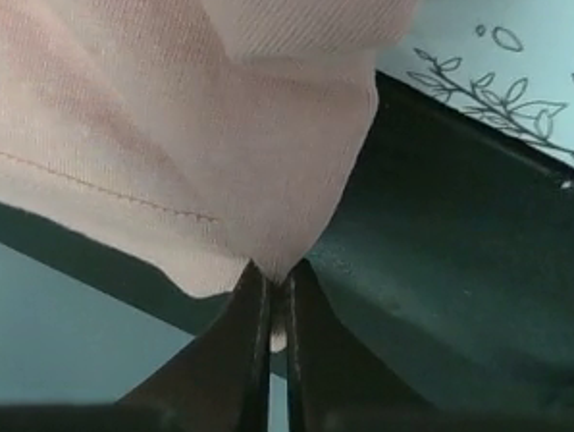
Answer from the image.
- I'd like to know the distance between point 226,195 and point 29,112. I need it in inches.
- roughly 1.6 in
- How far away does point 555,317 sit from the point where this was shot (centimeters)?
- roughly 15.9 cm
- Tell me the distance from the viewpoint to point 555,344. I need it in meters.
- roughly 0.167 m
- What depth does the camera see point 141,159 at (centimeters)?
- roughly 14.0 cm
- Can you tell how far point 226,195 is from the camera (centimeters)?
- roughly 13.4 cm
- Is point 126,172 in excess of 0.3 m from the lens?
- no
